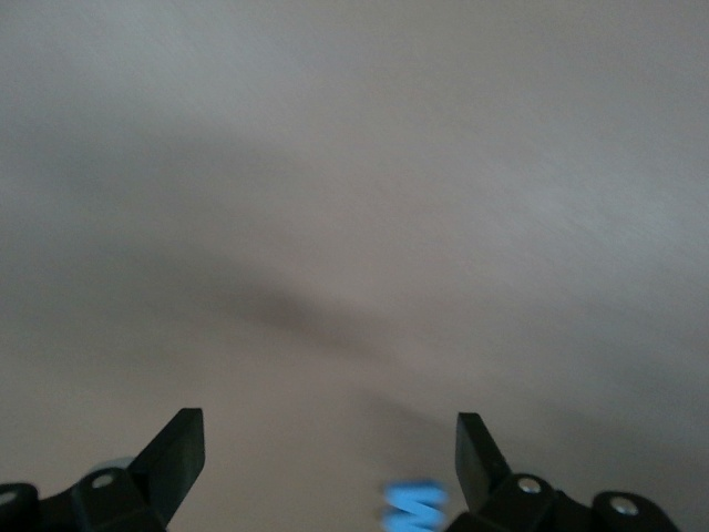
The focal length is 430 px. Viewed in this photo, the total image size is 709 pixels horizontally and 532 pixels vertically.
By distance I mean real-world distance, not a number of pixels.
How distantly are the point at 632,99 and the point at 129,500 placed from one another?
0.863 feet

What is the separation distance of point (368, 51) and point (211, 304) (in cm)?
16.1

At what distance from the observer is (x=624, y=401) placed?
0.245 meters

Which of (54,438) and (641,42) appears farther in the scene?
(54,438)

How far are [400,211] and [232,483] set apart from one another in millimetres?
198

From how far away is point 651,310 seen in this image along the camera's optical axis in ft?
0.769

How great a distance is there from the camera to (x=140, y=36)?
22.1 centimetres

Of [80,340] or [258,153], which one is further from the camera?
[80,340]

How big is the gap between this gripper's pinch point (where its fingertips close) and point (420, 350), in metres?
0.094

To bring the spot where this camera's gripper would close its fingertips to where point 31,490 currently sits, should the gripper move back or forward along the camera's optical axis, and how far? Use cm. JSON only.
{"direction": "back", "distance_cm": 6.4}

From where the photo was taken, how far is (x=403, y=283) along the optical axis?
0.780ft

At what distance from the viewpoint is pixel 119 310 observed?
250mm

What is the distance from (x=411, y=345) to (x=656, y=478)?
0.549 feet

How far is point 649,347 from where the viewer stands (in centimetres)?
23.8

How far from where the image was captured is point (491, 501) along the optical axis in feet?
0.323

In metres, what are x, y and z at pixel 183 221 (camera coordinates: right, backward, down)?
(-0.097, -0.238, -0.028)

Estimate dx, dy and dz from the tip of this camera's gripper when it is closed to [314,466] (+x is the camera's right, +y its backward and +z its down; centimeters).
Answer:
(-1.7, -9.8, 5.8)

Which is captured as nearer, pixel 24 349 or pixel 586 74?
pixel 586 74

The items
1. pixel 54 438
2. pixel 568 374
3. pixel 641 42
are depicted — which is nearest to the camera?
pixel 641 42

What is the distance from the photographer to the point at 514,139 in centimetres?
22.1

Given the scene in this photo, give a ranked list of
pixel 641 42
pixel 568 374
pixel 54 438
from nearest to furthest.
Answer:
pixel 641 42 < pixel 568 374 < pixel 54 438

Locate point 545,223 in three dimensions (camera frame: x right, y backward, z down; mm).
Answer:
(100, -228, -25)

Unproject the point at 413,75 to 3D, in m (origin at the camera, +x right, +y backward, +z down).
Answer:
(0.028, -0.218, -0.099)

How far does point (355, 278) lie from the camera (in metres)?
0.239

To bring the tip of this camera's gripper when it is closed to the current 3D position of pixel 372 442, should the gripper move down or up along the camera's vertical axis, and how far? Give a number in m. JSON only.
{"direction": "down", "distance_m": 0.041}

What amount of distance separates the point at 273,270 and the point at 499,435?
0.536 feet

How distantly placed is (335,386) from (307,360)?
2.2 cm
